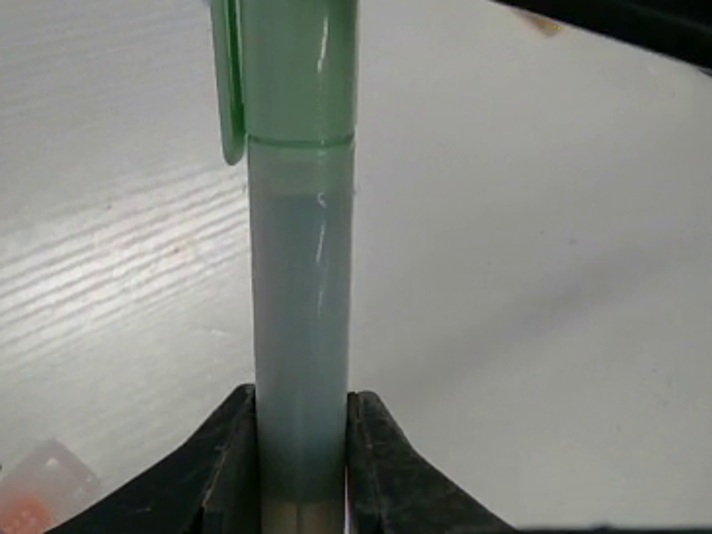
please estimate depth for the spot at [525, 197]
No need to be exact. 34 centimetres.
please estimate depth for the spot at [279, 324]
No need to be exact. 11 centimetres.
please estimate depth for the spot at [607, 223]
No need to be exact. 35 centimetres.
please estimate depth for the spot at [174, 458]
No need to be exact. 10 centimetres.
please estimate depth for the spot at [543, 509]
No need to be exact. 28 centimetres.
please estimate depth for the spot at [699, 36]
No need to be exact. 7 centimetres.
